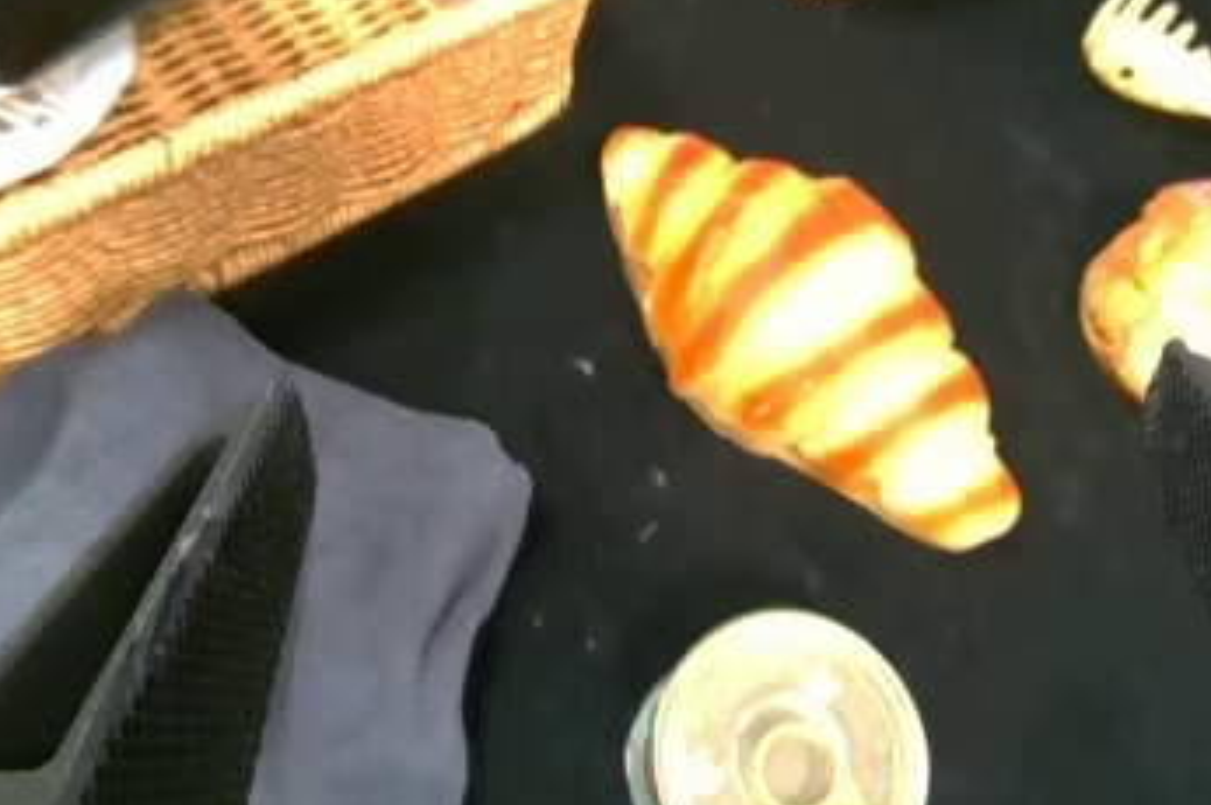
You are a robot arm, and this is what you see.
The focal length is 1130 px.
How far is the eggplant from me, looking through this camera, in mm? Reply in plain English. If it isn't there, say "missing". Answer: missing
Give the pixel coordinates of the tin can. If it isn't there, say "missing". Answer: <778, 764>
